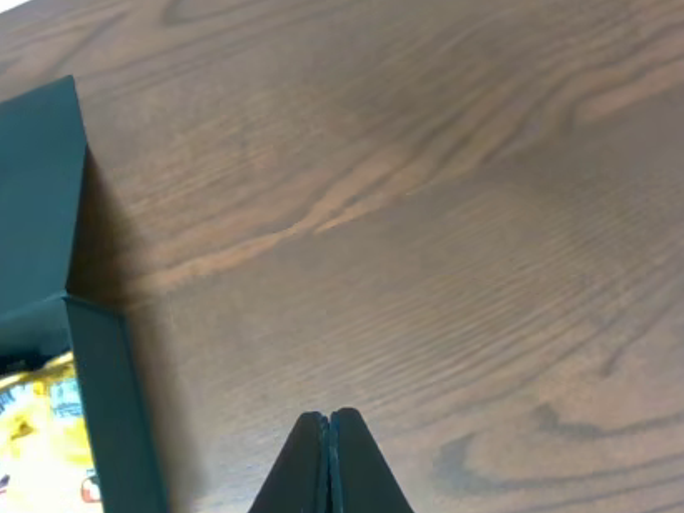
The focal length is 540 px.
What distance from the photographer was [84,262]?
447mm

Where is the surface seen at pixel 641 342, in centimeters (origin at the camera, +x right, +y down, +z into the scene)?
(20.9, 6.0, 38.4)

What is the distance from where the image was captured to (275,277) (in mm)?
425

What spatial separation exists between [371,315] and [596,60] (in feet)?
0.911

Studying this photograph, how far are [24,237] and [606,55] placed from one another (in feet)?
1.607

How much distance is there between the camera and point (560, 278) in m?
0.402

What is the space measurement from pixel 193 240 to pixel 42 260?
11.3 centimetres

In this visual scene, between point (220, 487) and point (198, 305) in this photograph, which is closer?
point (220, 487)

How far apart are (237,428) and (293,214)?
0.171 meters

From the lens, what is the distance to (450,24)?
468 millimetres

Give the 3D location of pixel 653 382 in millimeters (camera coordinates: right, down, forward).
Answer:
(213, 86, 377)

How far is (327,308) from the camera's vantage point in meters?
0.414

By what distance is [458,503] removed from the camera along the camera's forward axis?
0.370 m

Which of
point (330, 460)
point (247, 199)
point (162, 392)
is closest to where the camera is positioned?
point (330, 460)

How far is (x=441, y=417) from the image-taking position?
1.264ft

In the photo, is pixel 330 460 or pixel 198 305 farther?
pixel 198 305

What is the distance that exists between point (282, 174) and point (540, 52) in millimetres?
237

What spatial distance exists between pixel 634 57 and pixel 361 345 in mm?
320

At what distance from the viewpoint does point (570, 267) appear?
403 mm

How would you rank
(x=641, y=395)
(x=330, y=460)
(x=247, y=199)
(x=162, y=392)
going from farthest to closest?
1. (x=247, y=199)
2. (x=162, y=392)
3. (x=641, y=395)
4. (x=330, y=460)

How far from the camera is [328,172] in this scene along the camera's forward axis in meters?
0.444

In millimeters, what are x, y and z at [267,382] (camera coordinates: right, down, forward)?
(-56, 94, 404)

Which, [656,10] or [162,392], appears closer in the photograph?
[162,392]
